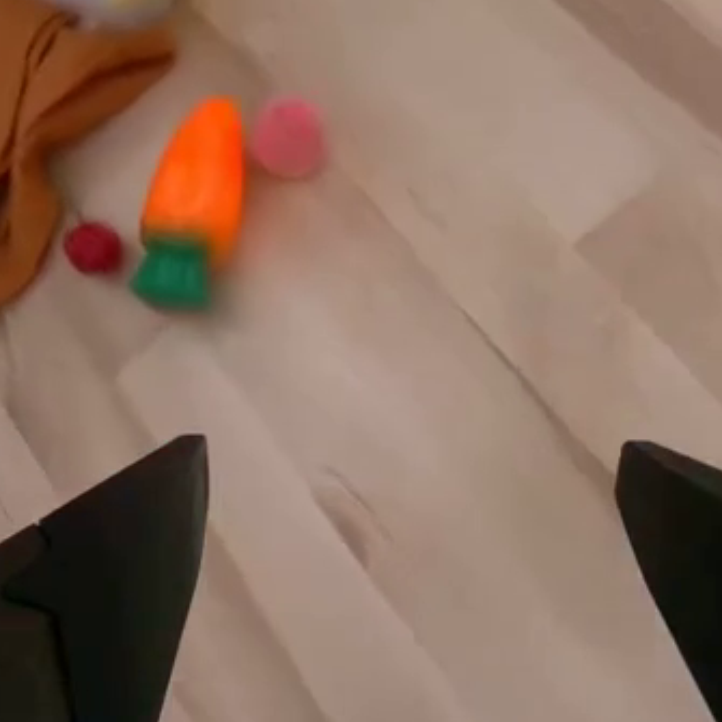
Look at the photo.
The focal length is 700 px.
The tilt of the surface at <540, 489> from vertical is 90 deg.
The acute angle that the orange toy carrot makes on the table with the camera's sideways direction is 76 deg.
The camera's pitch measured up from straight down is 15 deg.
